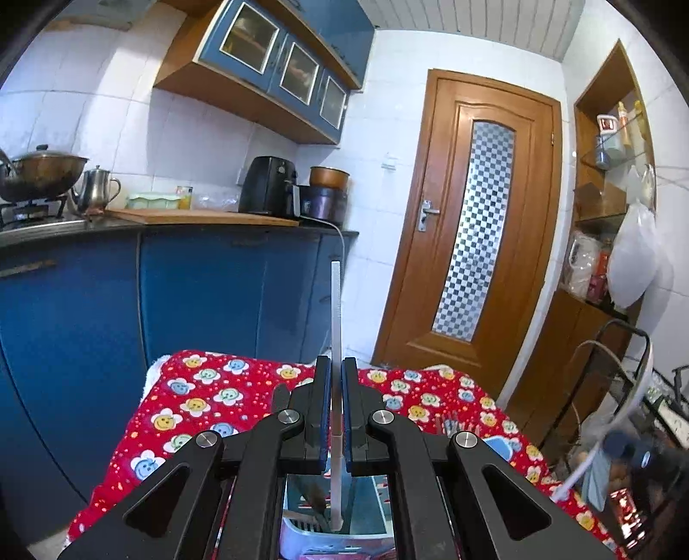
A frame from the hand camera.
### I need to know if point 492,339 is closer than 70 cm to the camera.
no

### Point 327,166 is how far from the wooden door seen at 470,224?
93.7 cm

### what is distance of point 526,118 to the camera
99.5 cm

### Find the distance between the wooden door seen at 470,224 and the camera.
130.3 cm

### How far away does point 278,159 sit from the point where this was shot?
107.4 cm

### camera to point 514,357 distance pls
129.2 cm

